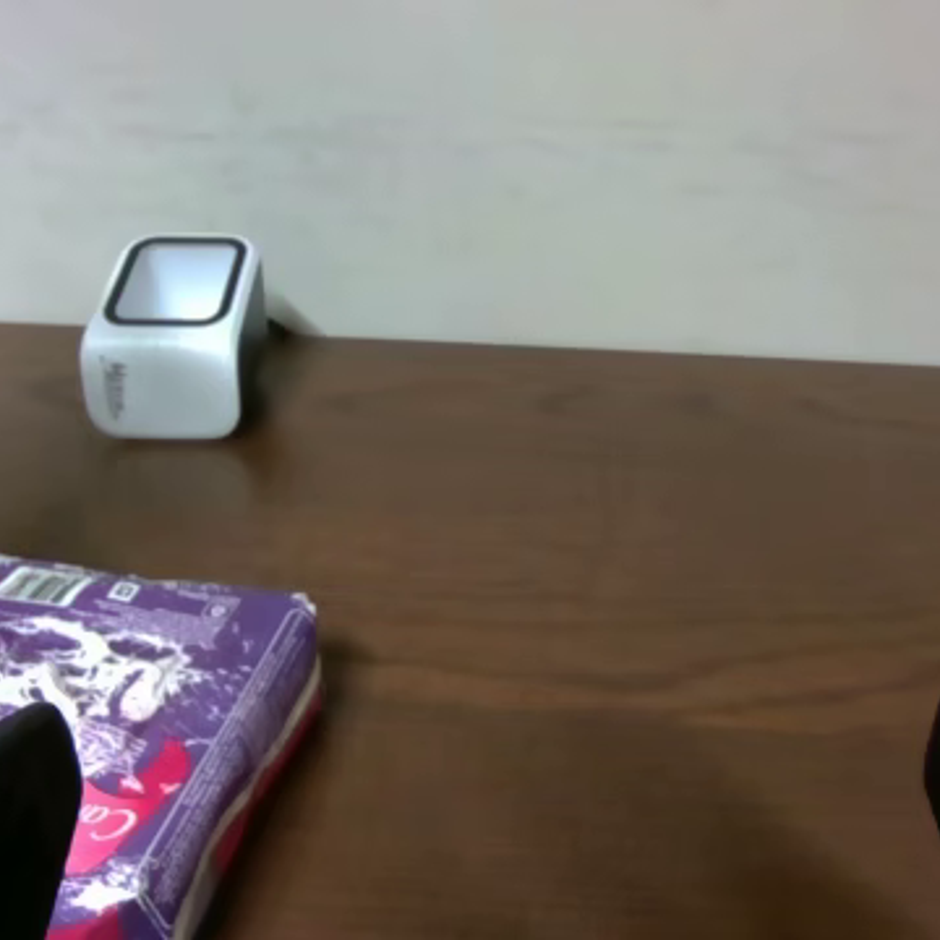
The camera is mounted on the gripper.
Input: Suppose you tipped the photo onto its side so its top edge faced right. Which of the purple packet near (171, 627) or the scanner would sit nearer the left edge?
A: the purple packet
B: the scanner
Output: A
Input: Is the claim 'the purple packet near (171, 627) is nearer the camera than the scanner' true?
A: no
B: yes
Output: B
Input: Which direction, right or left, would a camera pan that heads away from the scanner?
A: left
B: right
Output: B
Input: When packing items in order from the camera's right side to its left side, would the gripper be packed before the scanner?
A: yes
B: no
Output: A
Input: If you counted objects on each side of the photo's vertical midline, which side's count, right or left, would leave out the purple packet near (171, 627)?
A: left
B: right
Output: B
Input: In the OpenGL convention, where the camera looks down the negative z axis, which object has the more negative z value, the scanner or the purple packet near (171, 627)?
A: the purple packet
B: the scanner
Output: B
